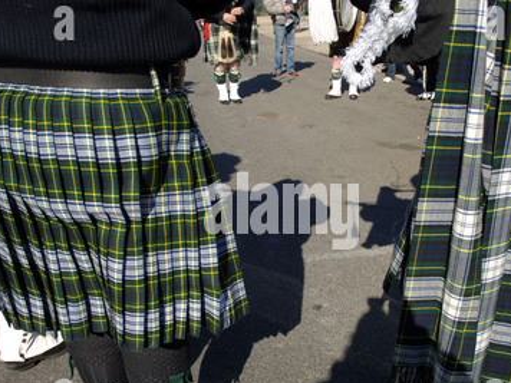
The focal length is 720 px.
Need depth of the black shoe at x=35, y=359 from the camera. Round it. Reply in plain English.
That's 6 feet.

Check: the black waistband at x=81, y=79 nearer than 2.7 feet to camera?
No

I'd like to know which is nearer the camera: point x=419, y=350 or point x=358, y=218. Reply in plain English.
Point x=419, y=350 is the nearer one.

